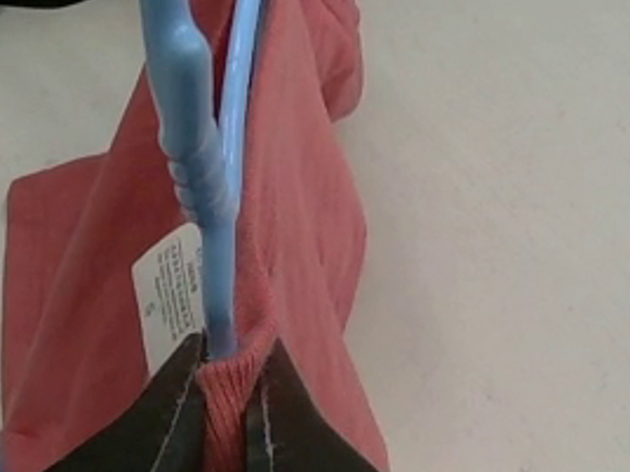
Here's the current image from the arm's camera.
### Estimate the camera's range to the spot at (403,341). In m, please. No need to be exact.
Around 0.48 metres.

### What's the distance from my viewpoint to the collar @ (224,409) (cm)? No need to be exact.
Depth: 11 centimetres.

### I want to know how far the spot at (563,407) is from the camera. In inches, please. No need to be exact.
Roughly 18 inches from the viewpoint.

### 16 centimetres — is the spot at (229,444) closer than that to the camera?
Yes.

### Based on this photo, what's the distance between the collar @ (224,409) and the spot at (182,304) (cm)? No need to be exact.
They're about 5 centimetres apart.

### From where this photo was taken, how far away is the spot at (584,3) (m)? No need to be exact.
I'd estimate 0.59 metres.

